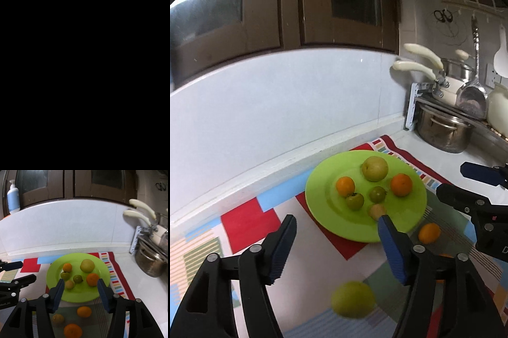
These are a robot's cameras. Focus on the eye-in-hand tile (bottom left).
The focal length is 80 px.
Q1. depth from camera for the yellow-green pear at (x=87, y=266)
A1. 0.261 m

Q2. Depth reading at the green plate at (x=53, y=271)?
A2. 0.266 m

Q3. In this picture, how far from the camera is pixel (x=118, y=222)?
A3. 0.321 m

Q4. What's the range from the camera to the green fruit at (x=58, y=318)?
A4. 0.132 m

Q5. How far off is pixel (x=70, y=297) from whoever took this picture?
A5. 0.191 m

